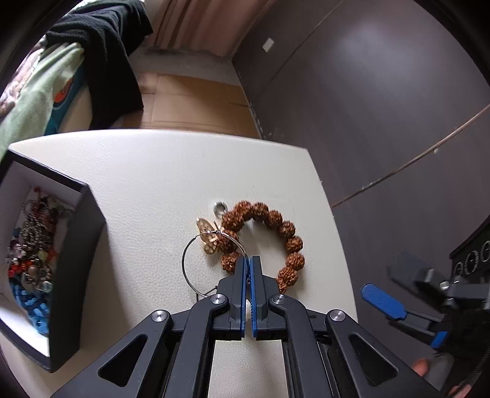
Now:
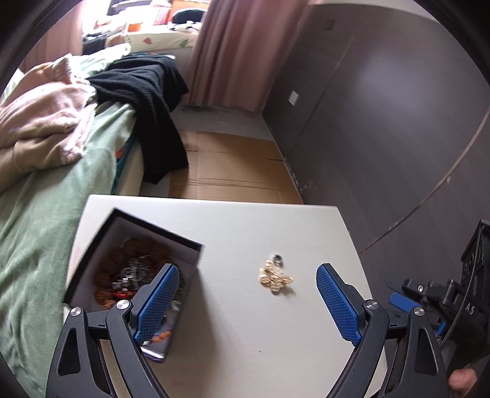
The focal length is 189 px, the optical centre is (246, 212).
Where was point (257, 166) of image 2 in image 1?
[219, 109]
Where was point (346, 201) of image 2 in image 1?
[316, 151]
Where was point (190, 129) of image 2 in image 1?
[151, 71]
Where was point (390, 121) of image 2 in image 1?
[375, 78]
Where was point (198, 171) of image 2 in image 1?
[153, 114]
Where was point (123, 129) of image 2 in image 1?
[65, 69]
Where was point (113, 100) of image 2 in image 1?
[61, 42]
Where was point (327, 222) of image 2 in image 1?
[293, 165]
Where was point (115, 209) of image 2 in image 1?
[8, 151]
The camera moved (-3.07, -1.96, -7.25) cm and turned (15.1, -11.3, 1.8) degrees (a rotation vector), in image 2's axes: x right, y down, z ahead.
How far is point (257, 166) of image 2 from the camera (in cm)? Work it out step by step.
Match in image 1: (219, 109)
Lens distortion: too large to triangulate
Depth by eye ~ 106.4 cm
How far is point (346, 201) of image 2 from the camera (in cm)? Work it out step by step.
Match in image 1: (316, 151)
Lens distortion: too large to triangulate
Depth by eye ~ 70.0 cm
